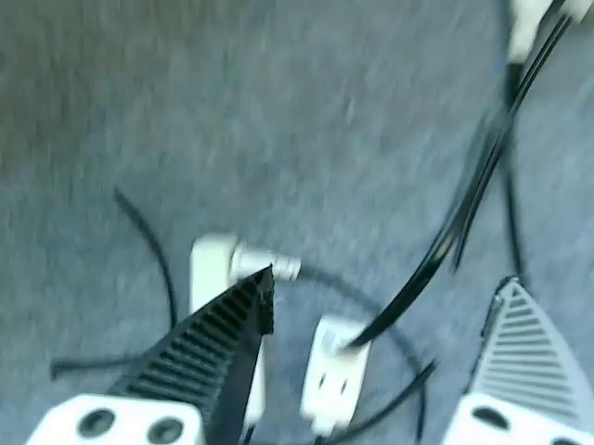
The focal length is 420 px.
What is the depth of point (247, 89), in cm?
24.7
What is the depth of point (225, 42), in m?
0.247
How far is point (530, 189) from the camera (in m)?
0.214
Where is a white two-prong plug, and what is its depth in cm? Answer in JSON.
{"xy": [335, 375], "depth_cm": 22.1}
